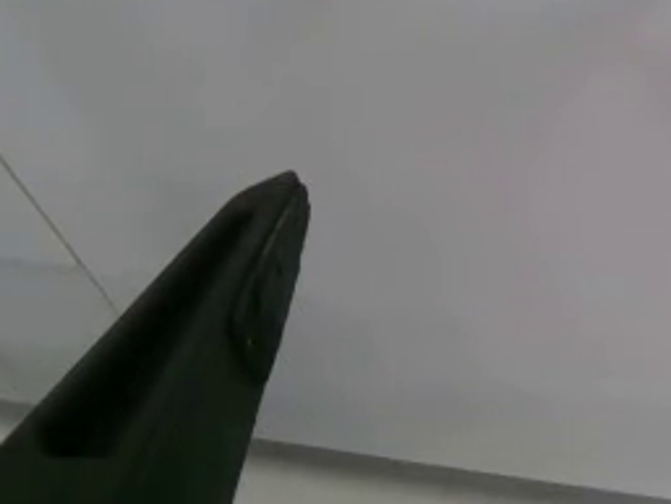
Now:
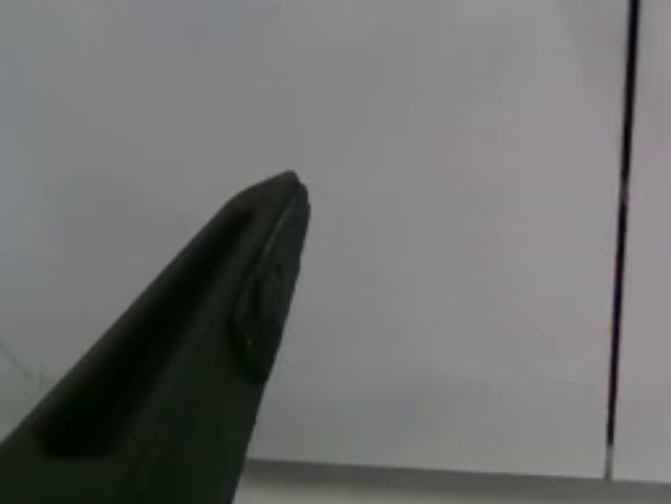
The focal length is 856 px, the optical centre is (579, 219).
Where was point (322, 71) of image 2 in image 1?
[500, 79]
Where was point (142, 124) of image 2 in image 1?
[308, 119]
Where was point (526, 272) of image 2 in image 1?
[667, 291]
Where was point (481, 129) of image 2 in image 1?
[651, 146]
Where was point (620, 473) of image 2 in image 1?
out of view
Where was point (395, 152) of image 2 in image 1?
[558, 163]
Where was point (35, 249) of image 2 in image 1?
[178, 233]
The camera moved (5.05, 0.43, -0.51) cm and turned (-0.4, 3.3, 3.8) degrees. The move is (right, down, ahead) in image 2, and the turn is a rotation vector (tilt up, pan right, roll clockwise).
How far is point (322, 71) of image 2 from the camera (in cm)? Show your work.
Match in image 1: (500, 79)
Lens distortion: small
Without the rotation = (500, 79) rotated by (0.4, -3.3, -3.8) degrees = (440, 79)
Shift in x = 440 - 322 = 118 px
Pixels from centre = 440 - 579 = -139 px
Depth = (focal length * move right - pixels from centre * move ahead) / shift = (856 * 5.05 - (-139) * (-0.51)) / 118 = (4322.8 - 70.89) / 118 = 4251.91 / 118 = 36.0 cm
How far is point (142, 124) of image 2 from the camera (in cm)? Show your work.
Match in image 1: (308, 119)
Lens distortion: small
Without the rotation = (308, 119) rotated by (0.4, -3.3, -3.8) degrees = (246, 131)
Shift in x = 246 - 142 = 104 px
Pixels from centre = 246 - 579 = -333 px
Depth = (focal length * move right - pixels from centre * move ahead) / shift = (856 * 5.05 - (-333) * (-0.51)) / 104 = (4322.8 - 169.83) / 104 = 4152.97 / 104 = 39.9 cm
